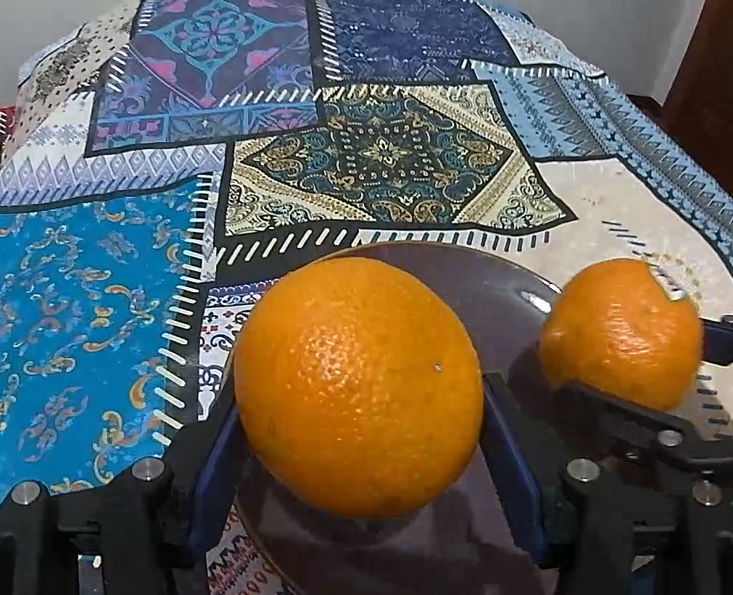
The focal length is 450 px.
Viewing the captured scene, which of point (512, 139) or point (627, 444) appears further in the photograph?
point (512, 139)

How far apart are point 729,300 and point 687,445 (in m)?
0.198

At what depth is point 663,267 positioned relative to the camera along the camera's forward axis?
0.795ft

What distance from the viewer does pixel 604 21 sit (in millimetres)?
1367

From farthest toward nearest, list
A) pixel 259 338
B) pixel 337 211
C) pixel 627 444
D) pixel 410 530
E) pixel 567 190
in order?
pixel 567 190, pixel 337 211, pixel 410 530, pixel 627 444, pixel 259 338

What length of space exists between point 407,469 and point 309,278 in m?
0.046

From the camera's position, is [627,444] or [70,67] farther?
[70,67]

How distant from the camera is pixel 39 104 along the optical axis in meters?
0.367

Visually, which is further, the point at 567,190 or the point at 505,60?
the point at 505,60

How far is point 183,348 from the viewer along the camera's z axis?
7.44 inches

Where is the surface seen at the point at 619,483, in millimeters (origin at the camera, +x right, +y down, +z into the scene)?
(47, 36, 69)

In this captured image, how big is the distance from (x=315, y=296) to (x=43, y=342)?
181mm

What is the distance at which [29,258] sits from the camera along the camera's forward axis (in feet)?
0.835

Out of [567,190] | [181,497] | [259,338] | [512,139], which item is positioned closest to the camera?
[181,497]

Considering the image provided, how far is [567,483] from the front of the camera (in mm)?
70

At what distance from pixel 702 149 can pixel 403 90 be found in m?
1.963

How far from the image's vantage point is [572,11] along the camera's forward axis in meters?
1.306

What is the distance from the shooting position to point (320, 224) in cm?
25.4

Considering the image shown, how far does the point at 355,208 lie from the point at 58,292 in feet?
0.613

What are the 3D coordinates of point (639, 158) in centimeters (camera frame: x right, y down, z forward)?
(25.0, -12.3, 33.7)

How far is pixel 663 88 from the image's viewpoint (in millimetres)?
1659

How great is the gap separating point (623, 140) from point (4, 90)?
1.516 m

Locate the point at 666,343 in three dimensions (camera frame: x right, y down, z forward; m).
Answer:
(0.102, 0.017, 0.127)
